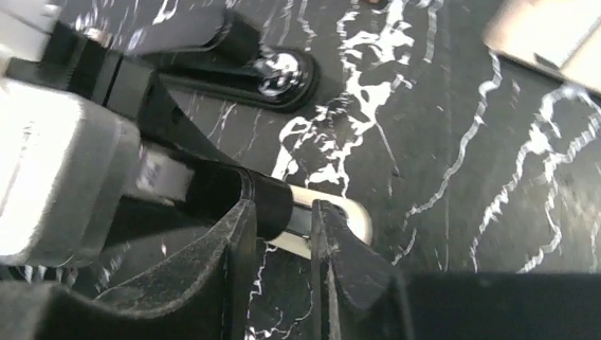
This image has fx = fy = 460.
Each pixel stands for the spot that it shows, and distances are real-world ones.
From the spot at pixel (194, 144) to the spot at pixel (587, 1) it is 18.7 cm.
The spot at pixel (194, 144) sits 20.6 cm from the camera.
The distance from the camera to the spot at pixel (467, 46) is 23.2 cm.
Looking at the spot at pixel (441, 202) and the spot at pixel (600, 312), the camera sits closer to the spot at pixel (600, 312).
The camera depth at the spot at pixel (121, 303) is 6.7 cm.
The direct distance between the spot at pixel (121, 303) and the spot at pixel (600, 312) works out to 5.9 cm.
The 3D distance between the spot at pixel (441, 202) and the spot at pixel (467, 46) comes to 8.2 cm.
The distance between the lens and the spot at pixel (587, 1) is 20.0 cm.
